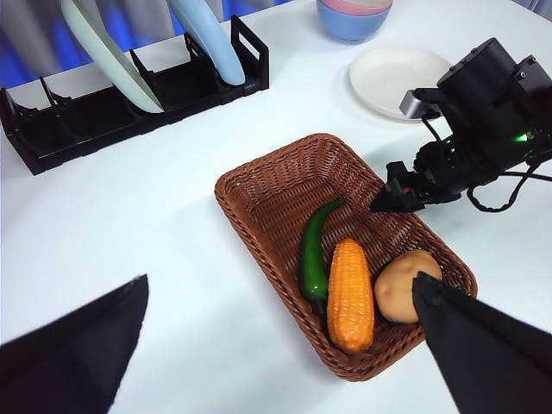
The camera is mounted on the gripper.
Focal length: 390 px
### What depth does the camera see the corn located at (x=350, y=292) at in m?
0.425

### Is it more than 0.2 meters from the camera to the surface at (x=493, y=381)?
No.

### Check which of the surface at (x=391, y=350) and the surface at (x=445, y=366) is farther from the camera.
surface at (x=391, y=350)

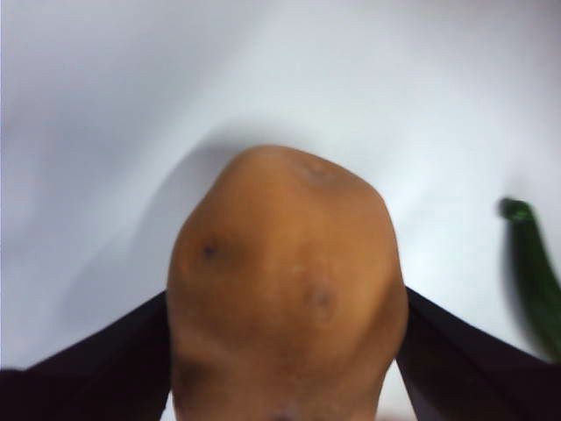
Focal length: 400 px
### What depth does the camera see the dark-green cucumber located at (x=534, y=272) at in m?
0.166

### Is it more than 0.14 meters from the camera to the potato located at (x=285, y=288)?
No.

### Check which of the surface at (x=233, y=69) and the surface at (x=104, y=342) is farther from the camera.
surface at (x=233, y=69)

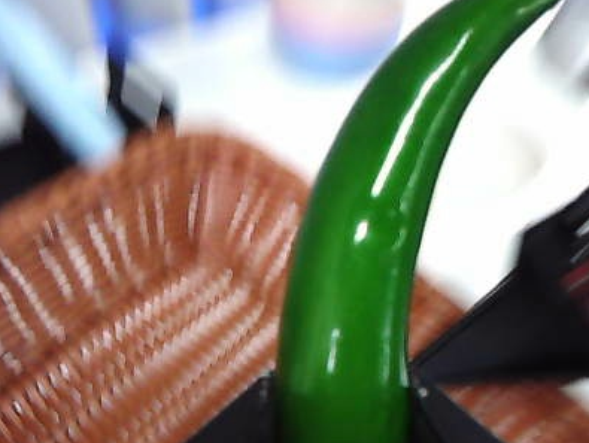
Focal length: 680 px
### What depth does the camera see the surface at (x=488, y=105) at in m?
0.678

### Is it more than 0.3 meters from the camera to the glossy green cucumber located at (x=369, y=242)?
No.

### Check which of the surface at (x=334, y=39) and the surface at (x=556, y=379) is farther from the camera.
surface at (x=334, y=39)

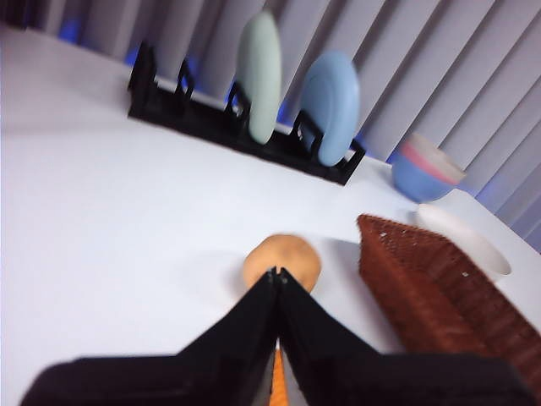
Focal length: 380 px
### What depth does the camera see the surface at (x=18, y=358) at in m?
0.224

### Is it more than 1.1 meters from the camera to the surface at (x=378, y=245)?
No.

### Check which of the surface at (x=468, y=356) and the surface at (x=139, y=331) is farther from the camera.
surface at (x=139, y=331)

